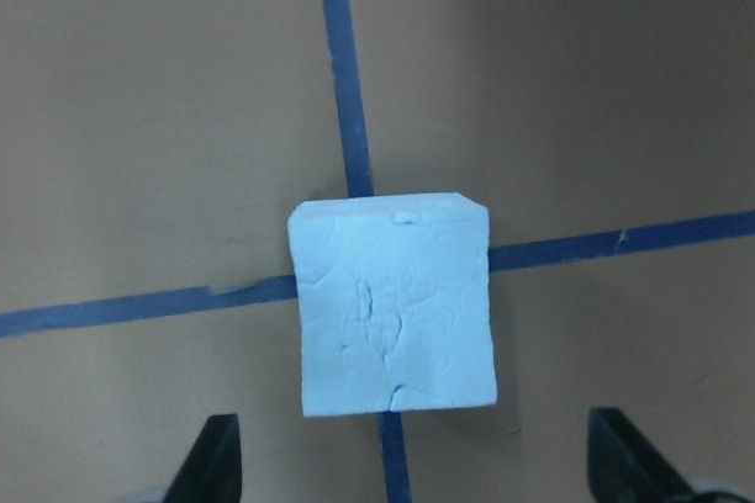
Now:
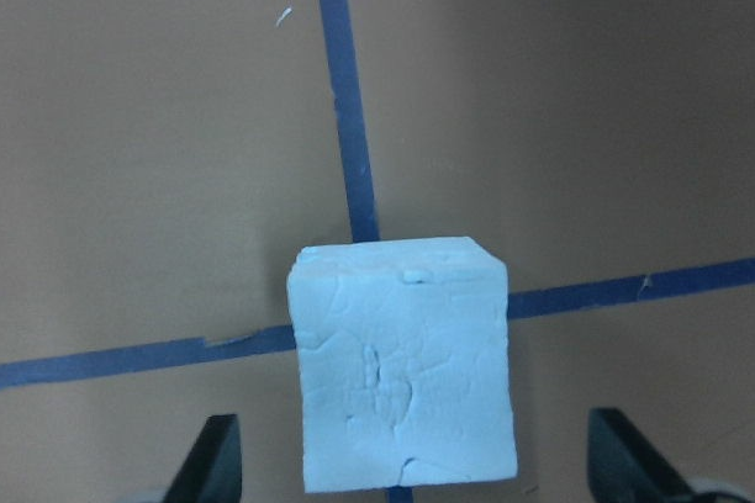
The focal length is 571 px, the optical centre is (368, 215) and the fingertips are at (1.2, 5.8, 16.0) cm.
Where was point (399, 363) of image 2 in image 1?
[390, 297]
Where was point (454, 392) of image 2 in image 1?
[440, 325]
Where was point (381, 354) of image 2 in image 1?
[373, 289]
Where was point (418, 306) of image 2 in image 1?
[408, 245]
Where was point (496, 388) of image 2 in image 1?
[478, 321]
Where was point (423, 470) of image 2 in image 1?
[411, 396]
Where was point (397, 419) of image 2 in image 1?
[388, 349]
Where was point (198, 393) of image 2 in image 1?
[203, 339]
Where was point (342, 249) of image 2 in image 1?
[339, 202]
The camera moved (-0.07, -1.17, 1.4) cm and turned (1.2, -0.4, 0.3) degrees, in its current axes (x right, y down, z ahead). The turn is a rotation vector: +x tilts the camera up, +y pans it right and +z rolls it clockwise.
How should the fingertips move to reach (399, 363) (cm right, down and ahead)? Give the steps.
Match in image 1: (390, 297)
Lens distortion: small
Without the rotation = (390, 297) rotated by (-1.2, 0.4, -0.3) degrees = (395, 309)
Disparity in y = 309 - 363 = -54 px
Pixels from centre = 309 - 215 = 94 px
Depth = (focal length · move down - pixels from centre · move ahead) / disparity = (571 · (-1.17) - 94 · 1.4) / (-54) = (-668.07 - 131.6) / (-54) = -799.67 / (-54) = 14.8 cm
Right of the camera = (x - centre x) · depth / focal length = (399 - 368) · 14.8 / 571 = 0.8 cm
Down from the camera = (y - centre y) · depth / focal length = (363 - 215) · 14.8 / 571 = 3.8 cm
Offset = (right, down, depth) - fingertips = (0.8, 3.8, 14.8) - (1.2, 5.8, 16.0) = (-0.4, -2.0, -1.2) cm
Between the fingers? no
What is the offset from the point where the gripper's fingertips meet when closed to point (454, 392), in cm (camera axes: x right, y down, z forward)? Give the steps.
Match in image 1: (440, 325)
Lens distortion: small
Without the rotation = (440, 325) rotated by (-1.2, 0.4, -0.3) degrees = (445, 337)
Disparity in y = 337 - 392 = -55 px
Pixels from centre = 337 - 215 = 122 px
Depth = (focal length · move down - pixels from centre · move ahead) / disparity = (571 · (-1.17) - 122 · 1.4) / (-55) = (-668.07 - 170.8) / (-55) = -838.87 / (-55) = 15.3 cm
Right of the camera = (x - centre x) · depth / focal length = (454 - 368) · 15.3 / 571 = 2.3 cm
Down from the camera = (y - centre y) · depth / focal length = (392 - 215) · 15.3 / 571 = 4.7 cm
Offset = (right, down, depth) - fingertips = (2.3, 4.7, 15.3) - (1.2, 5.8, 16.0) = (1.1, -1.1, -0.7) cm
Between the fingers? maybe
